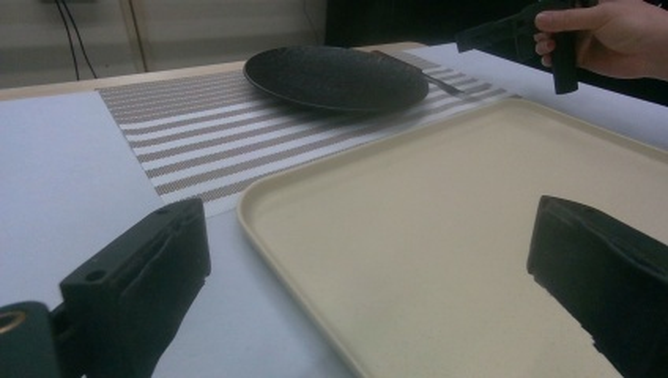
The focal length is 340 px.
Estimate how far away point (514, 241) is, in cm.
22.3
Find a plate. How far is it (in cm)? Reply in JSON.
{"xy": [336, 76], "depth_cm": 42.7}
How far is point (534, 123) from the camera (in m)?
0.382
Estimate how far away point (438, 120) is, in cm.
36.7
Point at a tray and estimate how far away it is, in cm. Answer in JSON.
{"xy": [475, 237], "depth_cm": 22.3}
